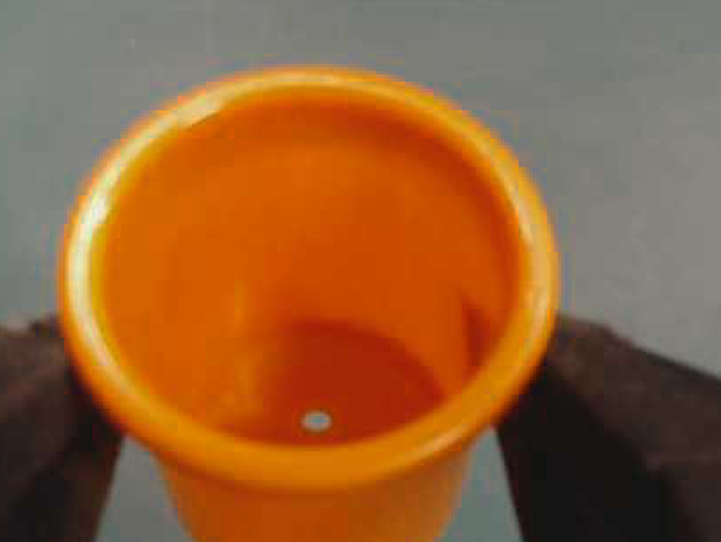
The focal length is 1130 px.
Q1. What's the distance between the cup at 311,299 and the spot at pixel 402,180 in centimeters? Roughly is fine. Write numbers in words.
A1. three centimetres

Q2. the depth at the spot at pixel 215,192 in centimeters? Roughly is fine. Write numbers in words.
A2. thirteen centimetres

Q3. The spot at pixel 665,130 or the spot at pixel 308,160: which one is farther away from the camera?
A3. the spot at pixel 665,130

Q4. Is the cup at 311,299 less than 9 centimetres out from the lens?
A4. no

